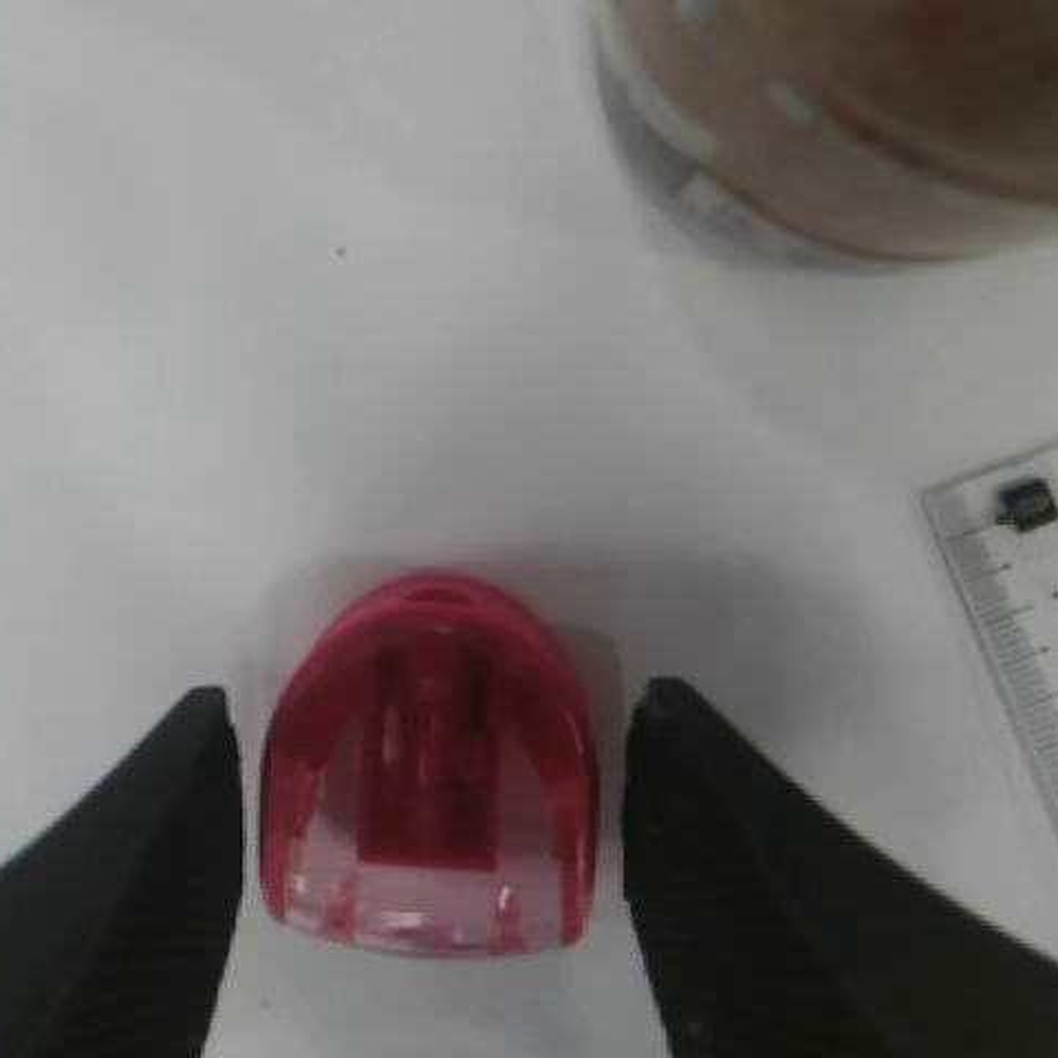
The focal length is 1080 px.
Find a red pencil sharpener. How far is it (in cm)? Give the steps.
Position in the image: (430, 750)
Edge pixels: (428, 576), (428, 955)
Size in pixels = 955 - 576 = 379 px
Real size ~ 4.1 cm
Distance = focal length * real size / size in pixels = 1080 * 4.1 / 379 = 11.7 cm
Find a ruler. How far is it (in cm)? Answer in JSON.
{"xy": [1039, 530], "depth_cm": 12.2}
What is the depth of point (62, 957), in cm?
7.0
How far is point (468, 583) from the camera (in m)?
0.12
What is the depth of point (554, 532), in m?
0.13
